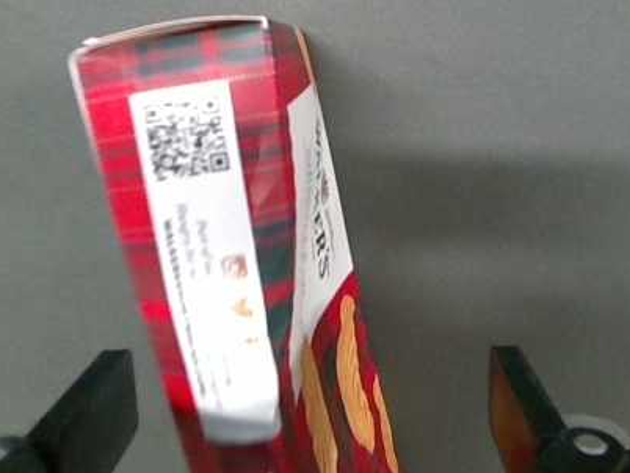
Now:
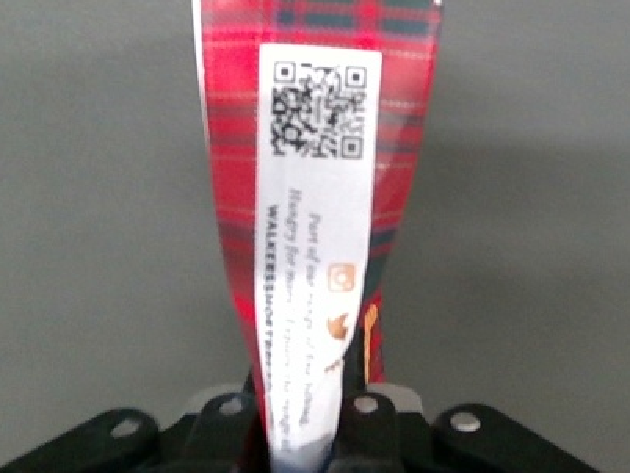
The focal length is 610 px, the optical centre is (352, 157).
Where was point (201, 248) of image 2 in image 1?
hidden
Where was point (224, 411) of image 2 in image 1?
on the gripper
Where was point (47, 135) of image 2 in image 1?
[81, 153]
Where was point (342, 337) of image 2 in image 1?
moved
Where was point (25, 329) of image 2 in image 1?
[50, 371]
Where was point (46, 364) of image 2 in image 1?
hidden
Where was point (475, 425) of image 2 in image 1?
on the gripper
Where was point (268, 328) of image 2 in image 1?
moved
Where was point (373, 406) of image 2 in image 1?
on the gripper
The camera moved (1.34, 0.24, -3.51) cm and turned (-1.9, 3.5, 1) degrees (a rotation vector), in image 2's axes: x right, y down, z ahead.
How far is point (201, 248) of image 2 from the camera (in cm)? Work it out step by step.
Same point in image 1: hidden, so can't triangulate
Estimated depth ≈ 26.3 cm
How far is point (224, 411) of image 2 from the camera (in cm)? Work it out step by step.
Same point in image 1: it moves with the camera, so can't triangulate
Estimated depth ≈ 11.5 cm
